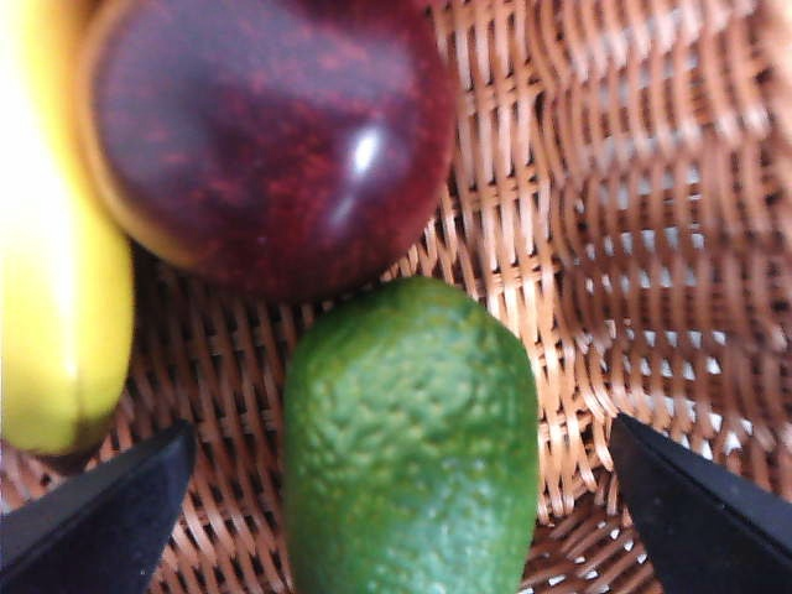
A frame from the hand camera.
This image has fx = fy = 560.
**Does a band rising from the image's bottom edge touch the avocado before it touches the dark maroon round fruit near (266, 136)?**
yes

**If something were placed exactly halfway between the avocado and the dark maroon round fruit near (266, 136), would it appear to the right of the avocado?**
no

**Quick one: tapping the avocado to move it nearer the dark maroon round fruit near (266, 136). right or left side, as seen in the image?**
right

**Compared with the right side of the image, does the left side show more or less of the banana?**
more

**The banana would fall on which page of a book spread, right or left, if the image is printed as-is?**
left

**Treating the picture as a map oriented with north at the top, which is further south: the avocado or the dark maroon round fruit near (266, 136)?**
the avocado

